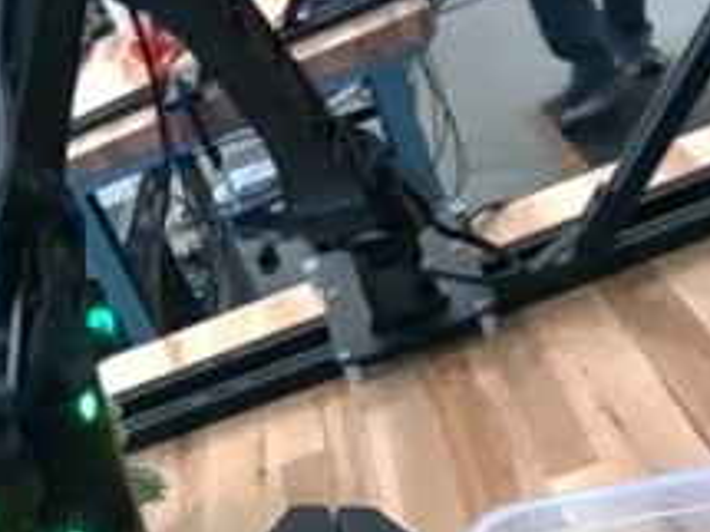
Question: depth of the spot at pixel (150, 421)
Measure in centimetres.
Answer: 81.5 cm

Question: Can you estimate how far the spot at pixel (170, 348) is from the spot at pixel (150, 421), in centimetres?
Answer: 12.7 cm

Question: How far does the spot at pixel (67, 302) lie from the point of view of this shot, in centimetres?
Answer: 46.3 cm

